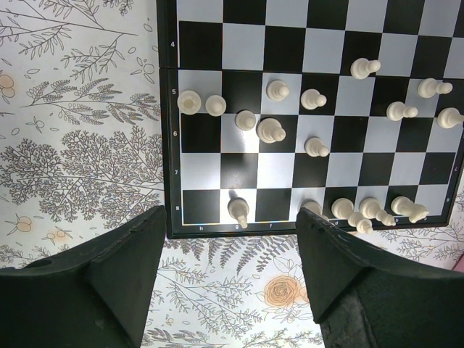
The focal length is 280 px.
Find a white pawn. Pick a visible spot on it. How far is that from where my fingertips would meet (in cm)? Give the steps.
Where the fingertips would meet: pixel (229, 213), depth ≈ 14.9 cm
White pawn: pixel (363, 67), depth ≈ 21.7 cm
Forward = object depth - fingertip depth = 21.7 - 14.9 = 6.8 cm
Right of the fingertips ≈ 10.3 cm
Down from the fingertips ≈ -10.4 cm
Total distance = √(forward² + right² + down²) = √(6.8² + 10.3² + (-10.4)²) = 16.1 cm
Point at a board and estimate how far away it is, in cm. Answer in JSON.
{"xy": [225, 47], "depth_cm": 20.9}
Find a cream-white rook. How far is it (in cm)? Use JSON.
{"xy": [403, 206], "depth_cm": 25.8}
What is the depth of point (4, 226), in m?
0.243
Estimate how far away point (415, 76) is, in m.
0.235
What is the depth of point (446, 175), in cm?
26.9
